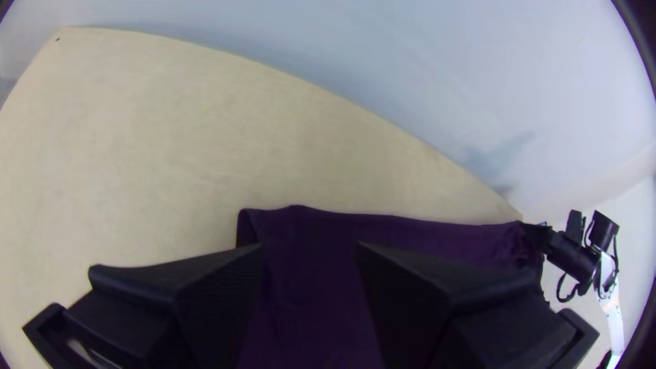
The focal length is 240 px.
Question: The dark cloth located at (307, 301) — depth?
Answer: 6.7 inches

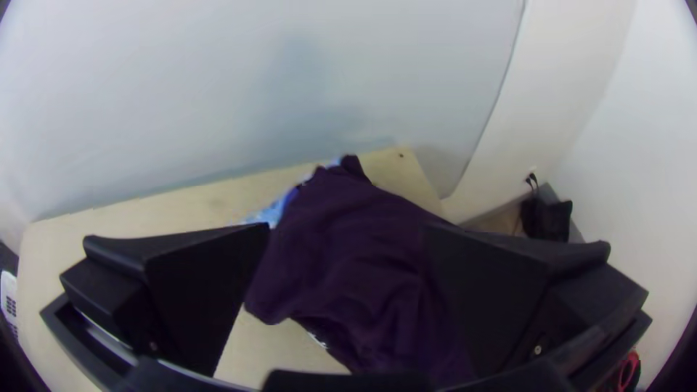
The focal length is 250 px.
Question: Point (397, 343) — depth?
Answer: 6.2 inches

